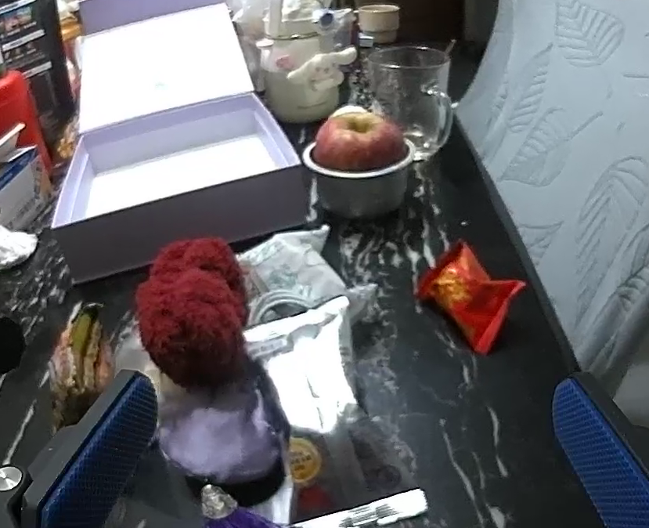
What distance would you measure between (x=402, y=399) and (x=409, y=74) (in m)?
0.313

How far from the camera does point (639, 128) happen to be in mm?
383

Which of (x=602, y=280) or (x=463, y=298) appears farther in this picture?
(x=602, y=280)

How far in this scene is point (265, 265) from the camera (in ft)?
1.032

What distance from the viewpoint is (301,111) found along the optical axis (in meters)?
0.589

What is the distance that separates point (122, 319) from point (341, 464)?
21.8 centimetres

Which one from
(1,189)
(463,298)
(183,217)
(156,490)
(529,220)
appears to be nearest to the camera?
(156,490)

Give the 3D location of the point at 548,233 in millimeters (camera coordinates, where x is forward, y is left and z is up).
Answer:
(496, -249, 31)

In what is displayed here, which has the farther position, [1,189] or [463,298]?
[1,189]

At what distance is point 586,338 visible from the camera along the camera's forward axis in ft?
1.370

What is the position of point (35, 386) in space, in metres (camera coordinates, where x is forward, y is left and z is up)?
(0.299, 0.211, -0.092)

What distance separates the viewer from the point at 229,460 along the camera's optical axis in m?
0.224

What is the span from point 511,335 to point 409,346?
0.070 m

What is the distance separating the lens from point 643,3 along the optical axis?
1.343ft

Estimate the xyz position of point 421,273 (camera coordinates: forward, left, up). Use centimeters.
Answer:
(36.5, -7.4, -0.7)

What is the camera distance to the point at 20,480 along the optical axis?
6.9cm

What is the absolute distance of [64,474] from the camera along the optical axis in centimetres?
7.5

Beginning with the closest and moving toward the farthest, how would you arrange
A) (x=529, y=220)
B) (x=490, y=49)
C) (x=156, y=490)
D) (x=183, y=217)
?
1. (x=156, y=490)
2. (x=183, y=217)
3. (x=529, y=220)
4. (x=490, y=49)

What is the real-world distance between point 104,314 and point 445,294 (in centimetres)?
25.9

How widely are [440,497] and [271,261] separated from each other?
7.04 inches

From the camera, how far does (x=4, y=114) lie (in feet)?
1.515

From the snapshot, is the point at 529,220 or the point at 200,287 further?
the point at 529,220

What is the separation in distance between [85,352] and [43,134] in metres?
0.500
